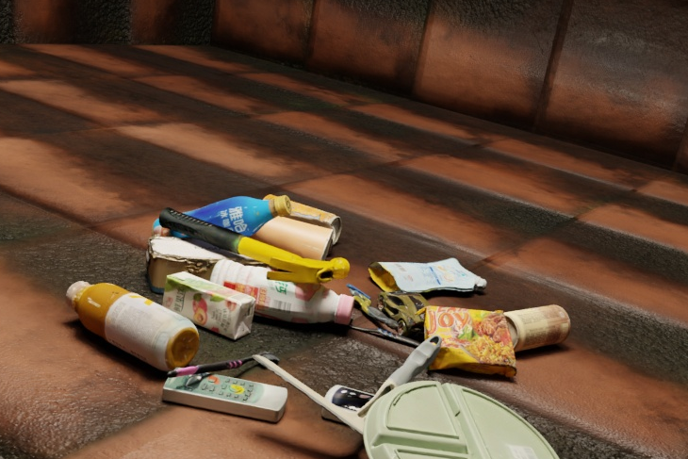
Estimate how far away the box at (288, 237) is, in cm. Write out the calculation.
Endpoints: (256, 231), (330, 250)
Physical span ≈ 12.8 cm
Span in the image = √((330 - 256)² + (250 - 231)²) = 76 px
Focal length ≈ 860 px
Distance from the camera = focal length × physical span / span in the image = 860 × 12.8 / 76 = 144.8 cm
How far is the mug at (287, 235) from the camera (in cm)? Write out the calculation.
Endpoints: (255, 232), (329, 251)
Physical span ≈ 12.2 cm
Span in the image = √((329 - 255)² + (251 - 232)²) = 76 px
Distance from the camera = focal length × physical span / span in the image = 860 × 12.2 / 76 = 138.1 cm
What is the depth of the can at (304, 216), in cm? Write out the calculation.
Endpoints: (267, 195), (341, 234)
Physical span ≈ 14.9 cm
Span in the image = √((341 - 267)² + (234 - 195)²) = 84 px
Distance from the camera = focal length × physical span / span in the image = 860 × 14.9 / 84 = 152.5 cm
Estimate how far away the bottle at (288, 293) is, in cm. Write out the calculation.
Endpoints: (210, 275), (351, 319)
Physical span ≈ 20.4 cm
Span in the image = √((351 - 210)² + (319 - 275)²) = 148 px
Distance from the camera = focal length × physical span / span in the image = 860 × 20.4 / 148 = 118.5 cm
